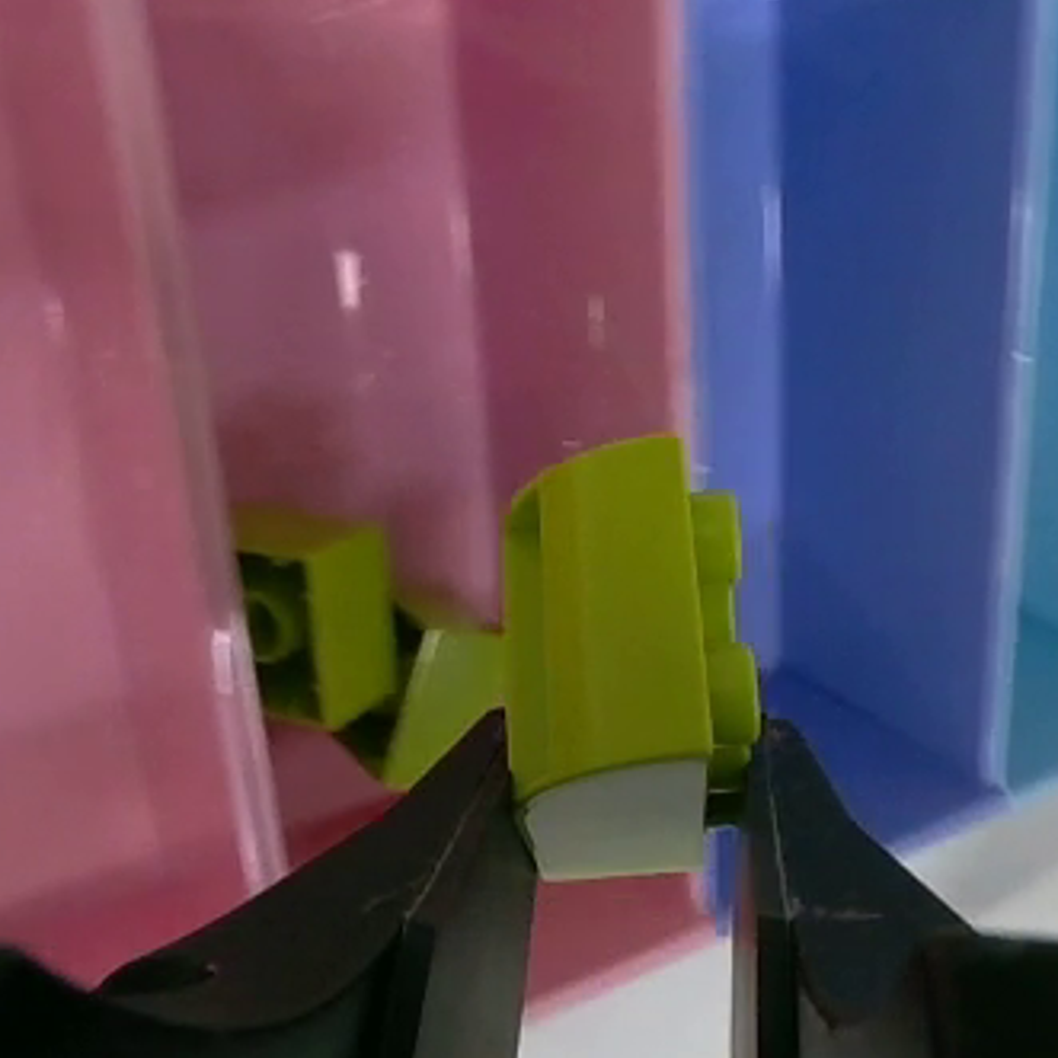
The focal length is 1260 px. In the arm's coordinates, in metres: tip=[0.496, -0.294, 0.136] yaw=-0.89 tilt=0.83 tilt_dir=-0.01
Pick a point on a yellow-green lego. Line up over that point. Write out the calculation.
Yellow-green lego: at (321, 608)
Going straight down, the gripper lands at: (363, 593)
Error right in the picture ≈ -0.008 m
Error up in the picture ≈ -0.001 m
Picture right, in the arm's axes = (cos(yaw), sin(yaw)) = (cos(-0.89), sin(-0.89)) = (0.629, -0.777)
Picture up, in the arm's axes = (-sin(yaw), cos(yaw)) = (0.777, 0.629)
Move = error right · picture right + error up · picture up = -0.008 · (0.629, -0.777) + (-0.001) · (0.777, 0.629) = (-0.006, 0.006) m
New position = tip + move = (0.496, -0.294) + (-0.006, 0.006) = (0.490, -0.288) m
Length of the move = √((-0.006)² + 0.006²) = 0.008 m
Lined up already (within 0.02 m)? 0.008 < 0.02, so yes
